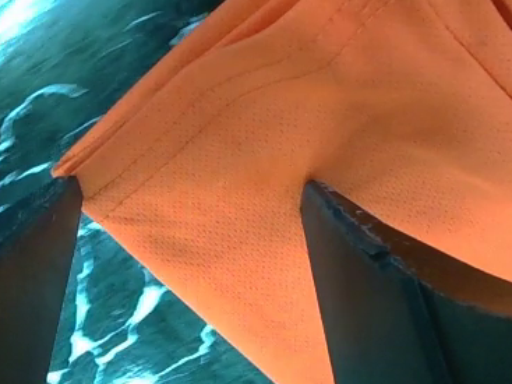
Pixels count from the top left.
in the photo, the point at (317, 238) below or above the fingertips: Below
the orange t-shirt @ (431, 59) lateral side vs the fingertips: Right
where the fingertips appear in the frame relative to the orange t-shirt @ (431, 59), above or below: Below
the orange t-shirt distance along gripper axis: 0.015 m
